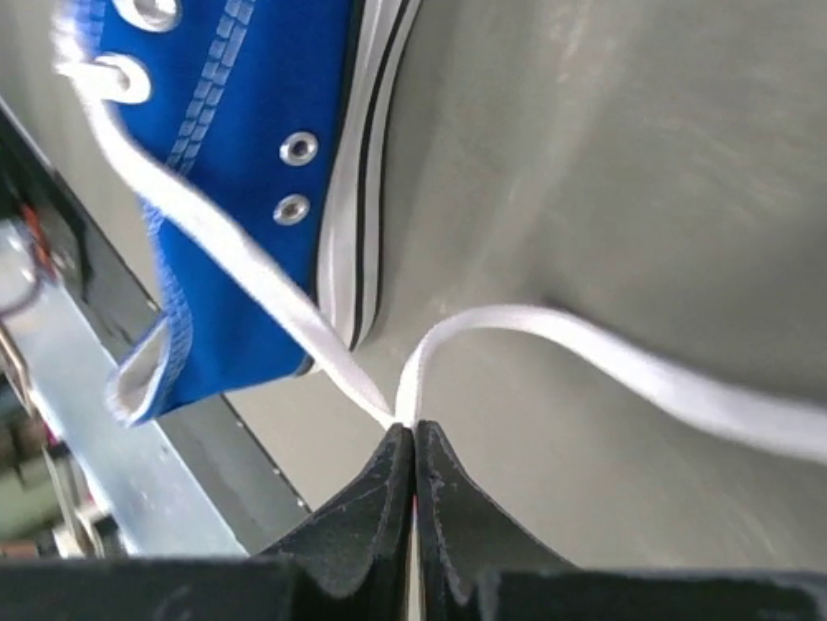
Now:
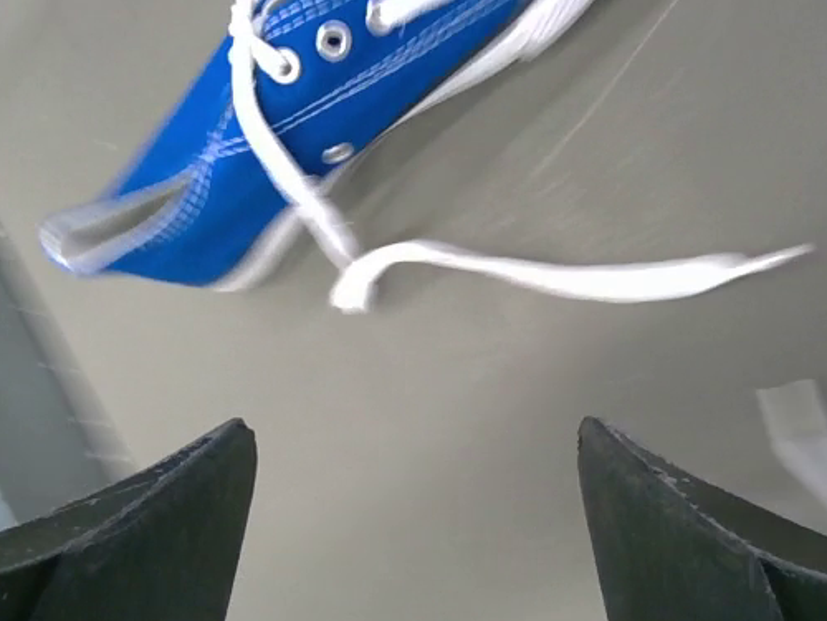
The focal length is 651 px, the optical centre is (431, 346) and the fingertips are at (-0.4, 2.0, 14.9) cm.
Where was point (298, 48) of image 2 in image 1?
[118, 46]
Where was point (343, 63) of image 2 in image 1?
[184, 26]
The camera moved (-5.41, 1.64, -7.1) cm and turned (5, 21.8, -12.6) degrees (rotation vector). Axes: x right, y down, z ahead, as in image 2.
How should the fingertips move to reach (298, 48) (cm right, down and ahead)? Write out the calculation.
In image 1: (118, 46)
Lens distortion: small
With the camera's turn undone = (118, 46) rotated by (-5, -21.8, 12.6) degrees = (-149, -68)
Parallax in x = -149 − 298 = -447 px
Pixels from centre = -149 − 431 = -580 px
Depth = (focal length × move right − pixels from centre × move ahead) / parallax = (651 × (-5.41) − (-580) × (-7.1)) / (-447) = (-3521.91 − 4118) / (-447) = -7639.91 / (-447) = 17.1 cm
Right of the camera = (x − centre x) × depth / focal length = (298 − 431) × 17.1 / 651 = -3.5 cm
Down from the camera = (y − centre y) × depth / focal length = (48 − 346) × 17.1 / 651 = -7.8 cm
Offset = (right, down, depth) − fingertips = (-3.5, -7.8, 17.1) − (-0.4, 2.0, 14.9) = (-3.1, -9.8, 2.2) cm
Would the fingertips close on that exact spot? no
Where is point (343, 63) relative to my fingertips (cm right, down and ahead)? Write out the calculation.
In image 1: (184, 26)
Lens distortion: small
With the camera's turn undone = (184, 26) rotated by (-5, -21.8, 12.6) degrees = (-47, -53)
Parallax in x = -47 − 343 = -390 px
Pixels from centre = -47 − 431 = -478 px
Depth = (focal length × move right − pixels from centre × move ahead) / parallax = (651 × (-5.41) − (-478) × (-7.1)) / (-390) = (-3521.91 − 3393.8) / (-390) = -6915.71 / (-390) = 17.7 cm
Right of the camera = (x − centre x) × depth / focal length = (343 − 431) × 17.7 / 651 = -2.4 cm
Down from the camera = (y − centre y) × depth / focal length = (63 − 346) × 17.7 / 651 = -7.7 cm
Offset = (right, down, depth) − fingertips = (-2.4, -7.7, 17.7) − (-0.4, 2.0, 14.9) = (-2.0, -9.7, 2.8) cm
Would the fingertips close on that exact spot? no
